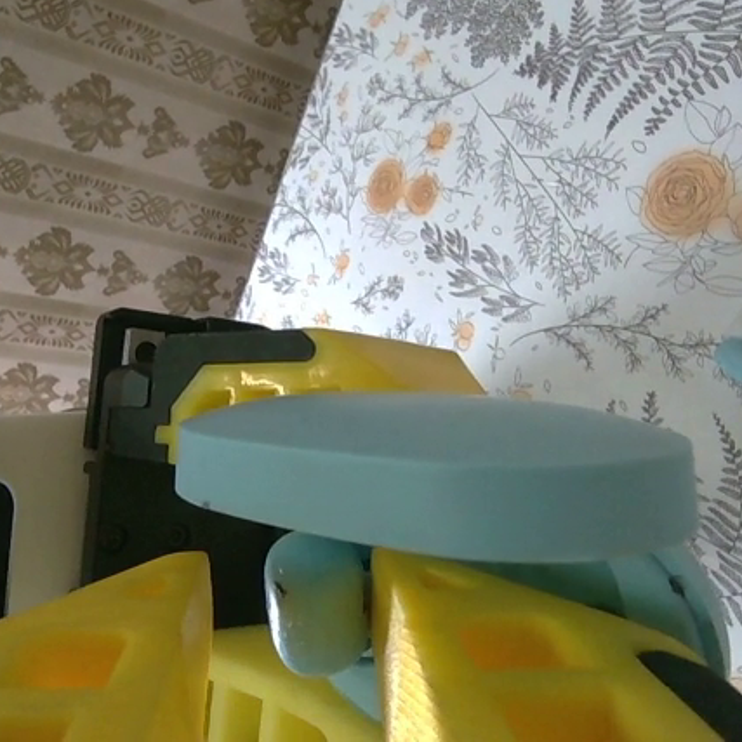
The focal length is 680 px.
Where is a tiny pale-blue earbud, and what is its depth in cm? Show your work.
Pixel: (311, 572)
Edges: (268, 606), (363, 600)
Size in pixels = sqrt((363 - 268)^2 + (606 - 600)^2) = 95 px
Actual size: about 1.3 cm
Distance = focal length * actual size / size in pixels = 680 * 1.3 / 95 = 9.3 cm
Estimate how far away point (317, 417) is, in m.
0.08
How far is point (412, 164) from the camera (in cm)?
47.0
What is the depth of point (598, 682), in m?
0.06
